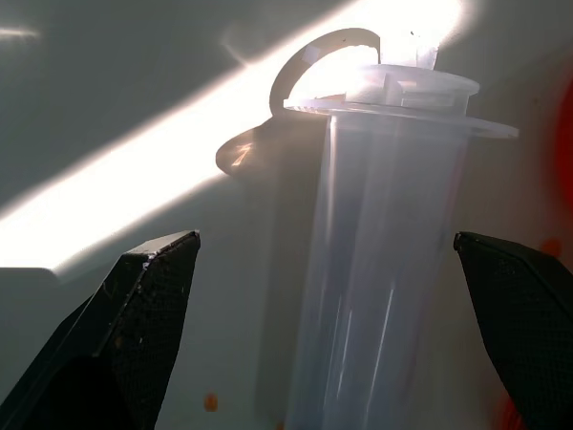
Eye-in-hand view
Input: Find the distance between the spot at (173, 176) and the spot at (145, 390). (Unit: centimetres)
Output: 6.9 cm
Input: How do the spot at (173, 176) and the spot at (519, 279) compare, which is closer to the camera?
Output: the spot at (519, 279)
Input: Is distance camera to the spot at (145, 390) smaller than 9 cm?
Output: yep
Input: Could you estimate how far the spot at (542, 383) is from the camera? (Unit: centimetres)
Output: 6.7 cm
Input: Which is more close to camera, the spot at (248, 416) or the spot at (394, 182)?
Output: the spot at (394, 182)
